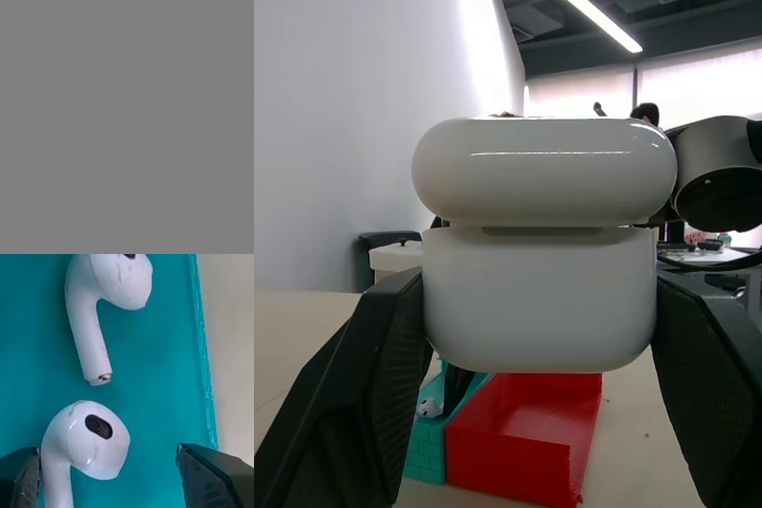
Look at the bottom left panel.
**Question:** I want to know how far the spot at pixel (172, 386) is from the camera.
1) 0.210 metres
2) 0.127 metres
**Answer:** 2

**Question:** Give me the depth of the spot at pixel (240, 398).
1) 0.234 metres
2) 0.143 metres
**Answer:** 2

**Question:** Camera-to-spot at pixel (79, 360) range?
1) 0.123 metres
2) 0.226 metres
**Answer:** 1

